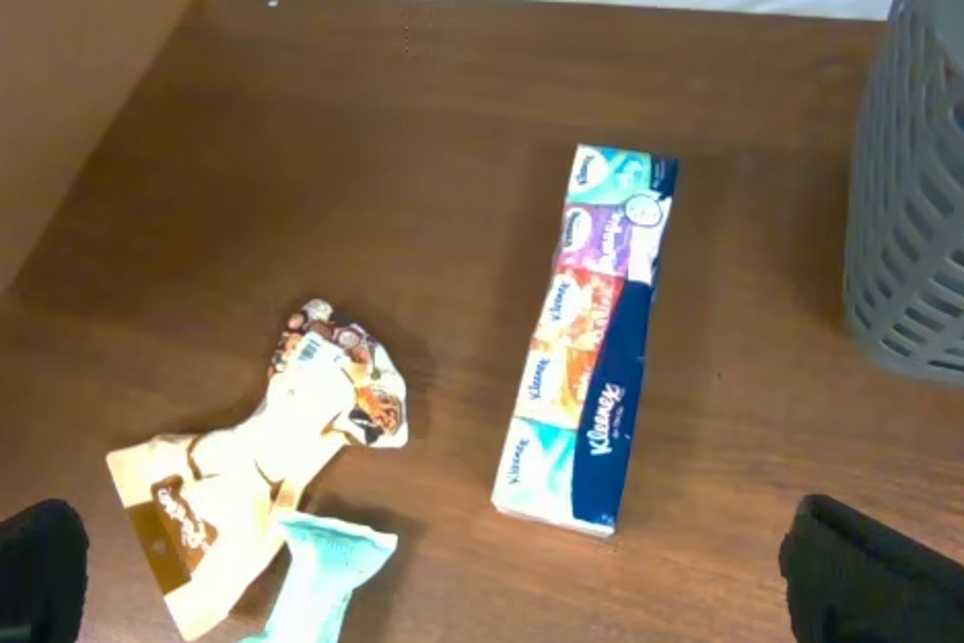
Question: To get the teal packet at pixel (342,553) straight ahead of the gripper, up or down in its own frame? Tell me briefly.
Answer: Move the gripper down.

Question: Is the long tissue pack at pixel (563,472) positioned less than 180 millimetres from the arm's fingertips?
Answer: no

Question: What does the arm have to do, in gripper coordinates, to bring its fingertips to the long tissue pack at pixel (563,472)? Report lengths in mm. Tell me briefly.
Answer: Move 60 millimetres right, 193 millimetres down and 240 millimetres forward.

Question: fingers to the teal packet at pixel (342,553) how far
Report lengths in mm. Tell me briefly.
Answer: I estimate 365 millimetres.

